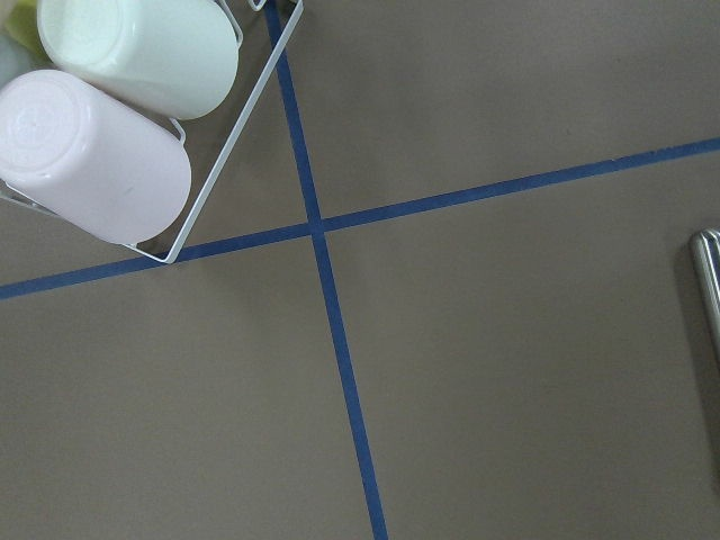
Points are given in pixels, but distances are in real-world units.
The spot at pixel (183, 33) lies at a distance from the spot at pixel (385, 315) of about 22.4 cm.
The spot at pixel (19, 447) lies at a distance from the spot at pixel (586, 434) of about 41.1 cm.
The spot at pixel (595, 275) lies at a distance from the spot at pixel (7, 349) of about 43.8 cm.
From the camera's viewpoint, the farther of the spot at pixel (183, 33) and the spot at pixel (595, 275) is the spot at pixel (595, 275).
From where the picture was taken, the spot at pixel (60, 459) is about 37.5 cm away.
